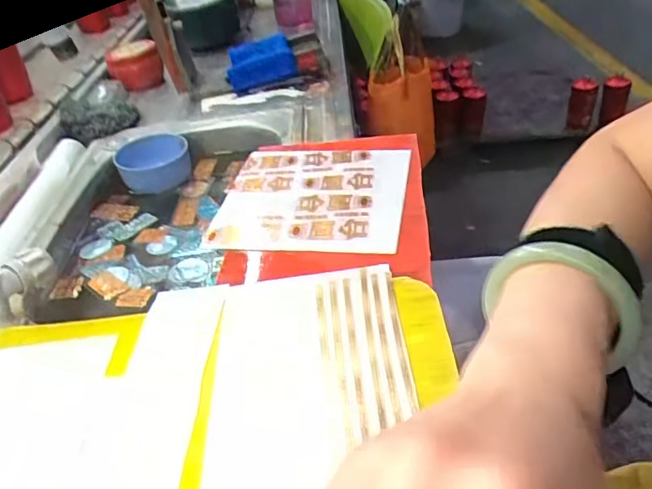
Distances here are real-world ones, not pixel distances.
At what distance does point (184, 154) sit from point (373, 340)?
1.579 ft

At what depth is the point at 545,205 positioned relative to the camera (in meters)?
0.334

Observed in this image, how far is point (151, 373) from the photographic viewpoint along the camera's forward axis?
421 millimetres

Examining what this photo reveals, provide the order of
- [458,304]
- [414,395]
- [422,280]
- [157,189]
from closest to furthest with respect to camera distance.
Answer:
1. [414,395]
2. [422,280]
3. [157,189]
4. [458,304]

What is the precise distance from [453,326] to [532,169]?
53.16 inches

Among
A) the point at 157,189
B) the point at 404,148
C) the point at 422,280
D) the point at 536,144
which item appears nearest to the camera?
the point at 422,280

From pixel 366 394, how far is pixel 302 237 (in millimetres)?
216

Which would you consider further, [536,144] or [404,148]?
[536,144]

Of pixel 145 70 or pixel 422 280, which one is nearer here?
pixel 422 280

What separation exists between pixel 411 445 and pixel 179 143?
2.436ft

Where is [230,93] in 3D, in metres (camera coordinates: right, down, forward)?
(-0.174, -0.274, 0.929)

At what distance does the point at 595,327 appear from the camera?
0.744 ft

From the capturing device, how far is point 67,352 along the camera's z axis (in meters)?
0.465

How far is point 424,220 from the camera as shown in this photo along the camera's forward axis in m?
0.541

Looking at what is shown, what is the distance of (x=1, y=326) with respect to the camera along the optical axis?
50.0 centimetres

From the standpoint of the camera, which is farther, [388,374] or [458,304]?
[458,304]

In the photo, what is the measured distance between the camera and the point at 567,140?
7.655ft

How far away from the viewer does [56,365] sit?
457mm

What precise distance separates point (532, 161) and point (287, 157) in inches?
72.83

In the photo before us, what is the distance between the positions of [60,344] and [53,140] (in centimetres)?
46.0

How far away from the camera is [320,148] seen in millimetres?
695

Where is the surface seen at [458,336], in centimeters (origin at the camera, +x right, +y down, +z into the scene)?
(30.0, 20.8, 115.1)

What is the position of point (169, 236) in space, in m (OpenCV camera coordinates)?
(-0.209, -0.010, 0.682)
